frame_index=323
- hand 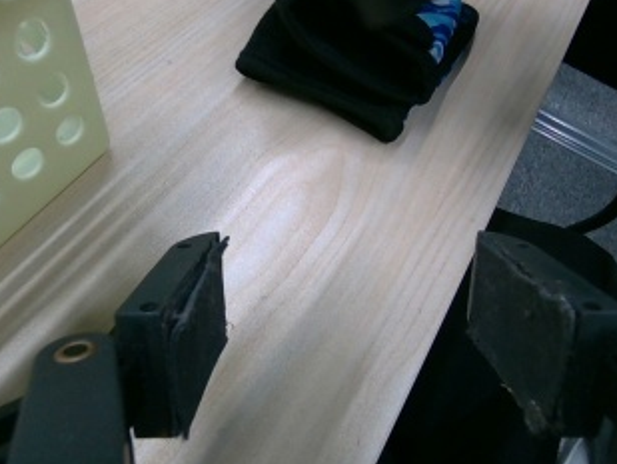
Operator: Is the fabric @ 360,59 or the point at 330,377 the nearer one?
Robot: The point at 330,377.
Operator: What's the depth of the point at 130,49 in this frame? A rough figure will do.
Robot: 174 millimetres.
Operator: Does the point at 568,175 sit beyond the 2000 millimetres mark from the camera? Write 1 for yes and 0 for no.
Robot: 0
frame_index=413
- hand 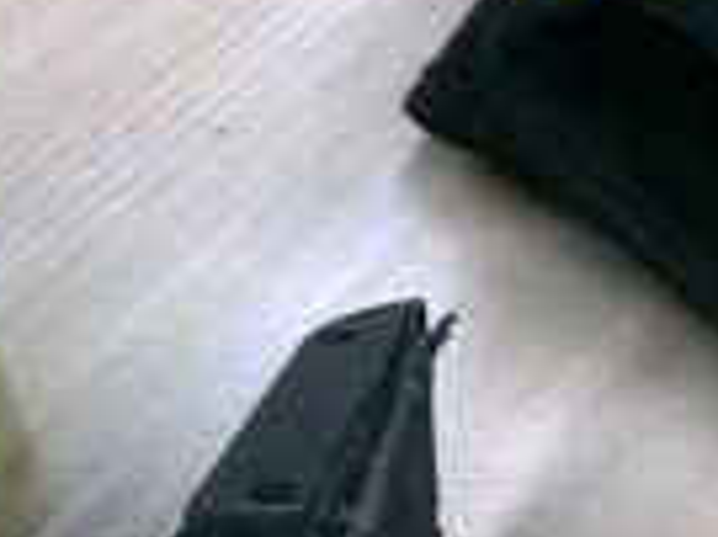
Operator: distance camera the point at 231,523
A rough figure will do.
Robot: 70 millimetres.
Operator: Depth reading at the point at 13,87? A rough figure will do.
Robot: 166 millimetres.
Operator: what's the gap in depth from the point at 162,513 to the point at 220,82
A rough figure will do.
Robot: 31 millimetres.
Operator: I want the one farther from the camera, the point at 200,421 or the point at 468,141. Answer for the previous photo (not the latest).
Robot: The point at 468,141.
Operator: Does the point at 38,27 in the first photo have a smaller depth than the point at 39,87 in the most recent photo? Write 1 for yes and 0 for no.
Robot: 1
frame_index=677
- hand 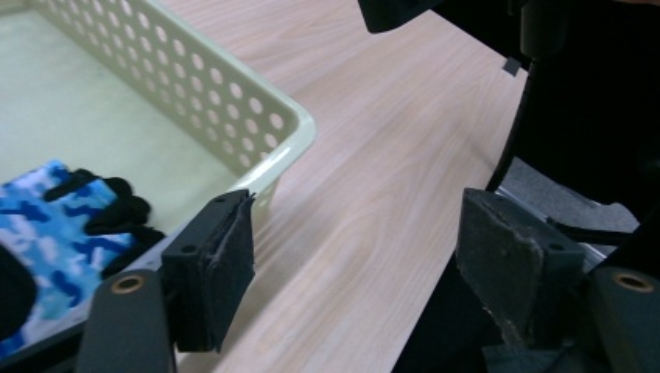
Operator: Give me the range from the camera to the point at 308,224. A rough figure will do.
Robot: 236 millimetres.
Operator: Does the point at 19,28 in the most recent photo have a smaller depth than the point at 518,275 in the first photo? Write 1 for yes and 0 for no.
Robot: 0
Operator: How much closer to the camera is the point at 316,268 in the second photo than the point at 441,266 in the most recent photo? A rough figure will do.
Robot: 95 millimetres.
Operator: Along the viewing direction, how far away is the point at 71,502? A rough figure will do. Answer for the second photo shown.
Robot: 137 millimetres.
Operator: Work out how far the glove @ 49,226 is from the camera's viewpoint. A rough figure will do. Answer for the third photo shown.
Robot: 158 millimetres.
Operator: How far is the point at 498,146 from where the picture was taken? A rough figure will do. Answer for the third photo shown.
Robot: 358 millimetres.
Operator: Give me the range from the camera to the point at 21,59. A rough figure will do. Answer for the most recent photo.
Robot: 242 millimetres.
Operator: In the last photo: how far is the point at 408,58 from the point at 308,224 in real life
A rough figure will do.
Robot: 278 millimetres.
